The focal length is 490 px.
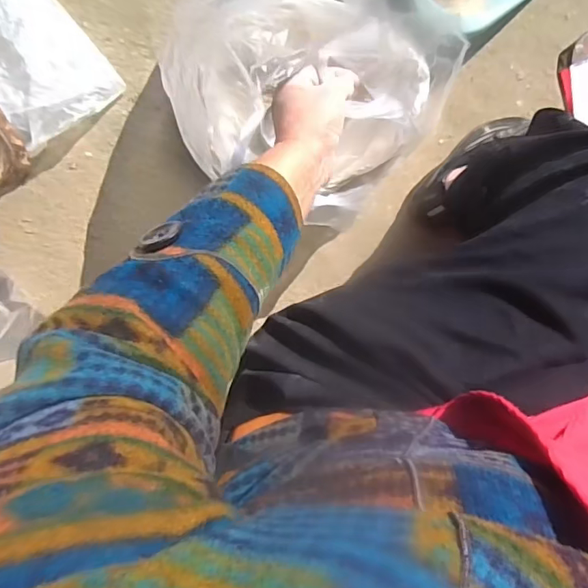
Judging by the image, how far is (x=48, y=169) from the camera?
2.699 feet

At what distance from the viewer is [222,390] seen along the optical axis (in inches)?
12.70

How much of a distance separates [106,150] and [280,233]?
1.841 ft

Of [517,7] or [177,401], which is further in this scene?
[517,7]

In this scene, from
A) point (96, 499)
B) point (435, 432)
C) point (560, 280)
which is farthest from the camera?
point (560, 280)

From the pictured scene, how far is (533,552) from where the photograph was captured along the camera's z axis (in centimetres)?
13.0

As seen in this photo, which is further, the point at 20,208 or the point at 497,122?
the point at 20,208

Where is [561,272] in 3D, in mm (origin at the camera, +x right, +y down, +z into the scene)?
(190, -16, 322)

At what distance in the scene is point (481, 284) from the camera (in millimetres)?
351

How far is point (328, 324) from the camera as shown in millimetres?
416

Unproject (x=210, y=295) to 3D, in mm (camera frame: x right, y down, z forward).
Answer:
(-50, 0, 315)

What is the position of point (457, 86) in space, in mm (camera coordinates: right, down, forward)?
(278, -351, 776)

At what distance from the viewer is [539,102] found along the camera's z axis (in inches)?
30.82

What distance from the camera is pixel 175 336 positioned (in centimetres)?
29.7

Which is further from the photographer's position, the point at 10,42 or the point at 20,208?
the point at 20,208

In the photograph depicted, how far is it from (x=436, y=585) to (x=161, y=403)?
0.167m

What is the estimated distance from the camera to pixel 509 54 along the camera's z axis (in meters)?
0.772

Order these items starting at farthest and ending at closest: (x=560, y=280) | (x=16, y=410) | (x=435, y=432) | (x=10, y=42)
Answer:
(x=10, y=42) → (x=560, y=280) → (x=435, y=432) → (x=16, y=410)

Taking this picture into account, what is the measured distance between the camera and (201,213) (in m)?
0.342

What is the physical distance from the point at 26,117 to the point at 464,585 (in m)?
0.876

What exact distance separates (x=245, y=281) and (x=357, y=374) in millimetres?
114

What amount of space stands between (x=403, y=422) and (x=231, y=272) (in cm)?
14.5

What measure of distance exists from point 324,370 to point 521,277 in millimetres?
165
